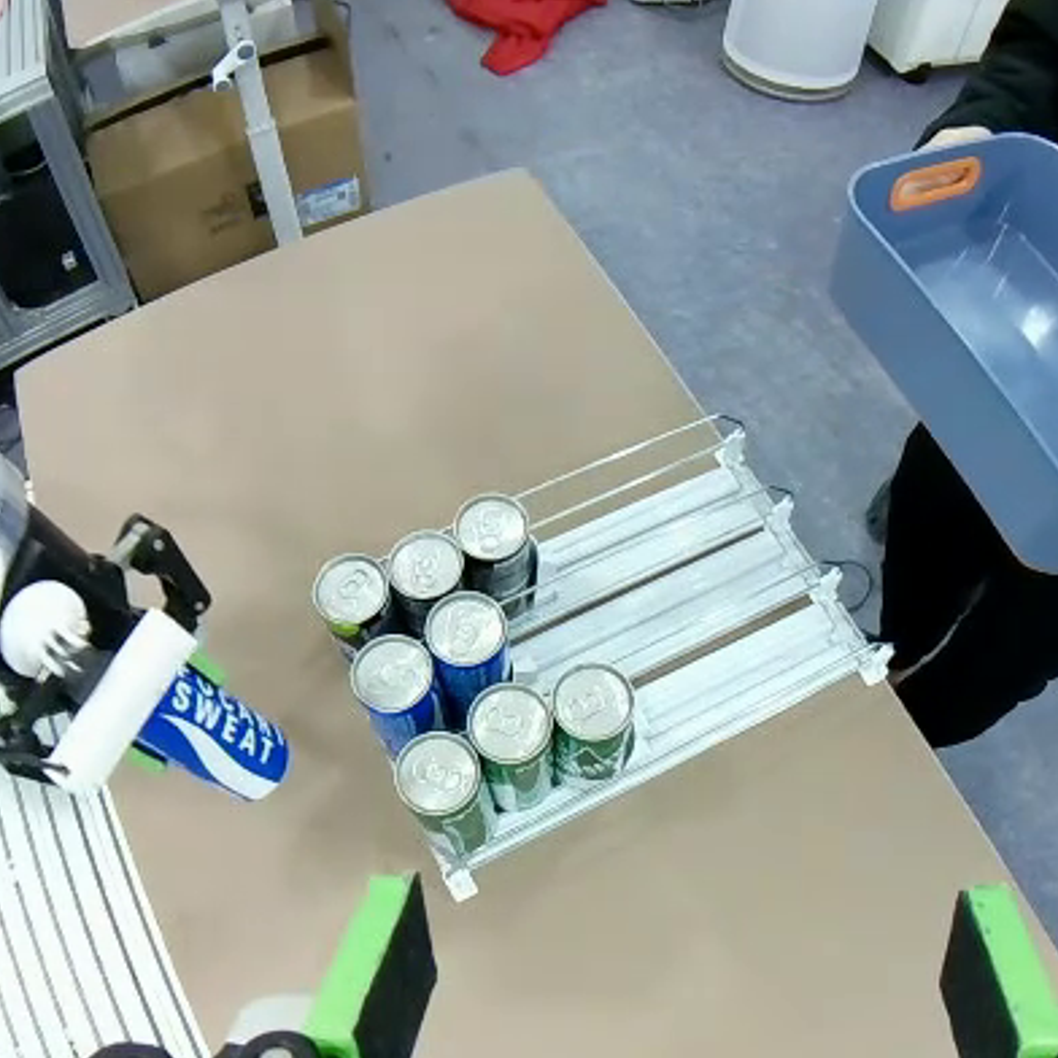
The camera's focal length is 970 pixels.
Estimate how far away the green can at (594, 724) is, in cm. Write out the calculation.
Physical span ≈ 4.8 cm
Endpoints: (554, 724), (632, 724)
Apparent span = 632 - 554 = 78 px
Distance from the camera = focal length * physical span / apparent span = 970 * 4.8 / 78 = 59.7 cm
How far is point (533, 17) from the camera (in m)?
2.370
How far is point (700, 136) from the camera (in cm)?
227.5
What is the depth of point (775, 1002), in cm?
66.1
